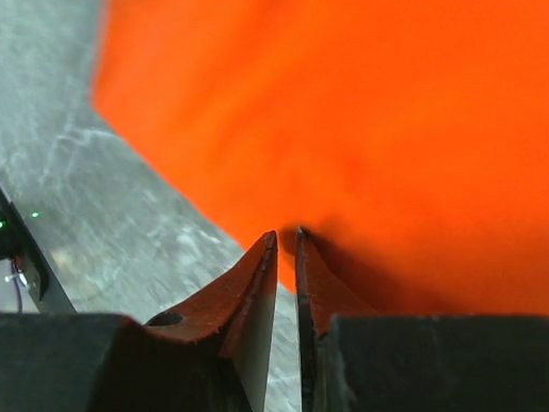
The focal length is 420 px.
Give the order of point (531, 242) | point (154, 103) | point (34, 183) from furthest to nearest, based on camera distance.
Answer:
point (34, 183)
point (154, 103)
point (531, 242)

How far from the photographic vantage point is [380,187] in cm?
13.0

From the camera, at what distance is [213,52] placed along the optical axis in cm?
16.9

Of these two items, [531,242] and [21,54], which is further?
[21,54]

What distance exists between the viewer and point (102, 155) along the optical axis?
331 mm

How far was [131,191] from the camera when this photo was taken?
12.38 inches

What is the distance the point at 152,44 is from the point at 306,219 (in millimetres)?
117

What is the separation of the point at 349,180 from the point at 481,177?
1.70 inches

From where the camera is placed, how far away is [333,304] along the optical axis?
0.086m

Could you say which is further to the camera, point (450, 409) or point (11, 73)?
point (11, 73)

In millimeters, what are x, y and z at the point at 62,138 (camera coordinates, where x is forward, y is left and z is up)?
(382, 189, 61)

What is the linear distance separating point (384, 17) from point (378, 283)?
0.085m

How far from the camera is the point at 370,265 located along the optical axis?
14.3cm

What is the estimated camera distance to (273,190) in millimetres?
173

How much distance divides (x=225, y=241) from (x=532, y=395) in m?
0.223

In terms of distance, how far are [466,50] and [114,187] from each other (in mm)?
289

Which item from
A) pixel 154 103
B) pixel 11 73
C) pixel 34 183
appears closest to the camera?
pixel 154 103

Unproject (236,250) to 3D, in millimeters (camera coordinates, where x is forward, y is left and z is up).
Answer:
(241, 21, -25)

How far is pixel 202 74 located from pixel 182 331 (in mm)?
139

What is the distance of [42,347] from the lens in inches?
1.34

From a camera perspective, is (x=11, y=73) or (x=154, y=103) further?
(x=11, y=73)

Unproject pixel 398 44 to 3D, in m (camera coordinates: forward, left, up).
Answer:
(0.114, -0.035, 0.045)

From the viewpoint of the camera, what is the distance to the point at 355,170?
0.136 metres
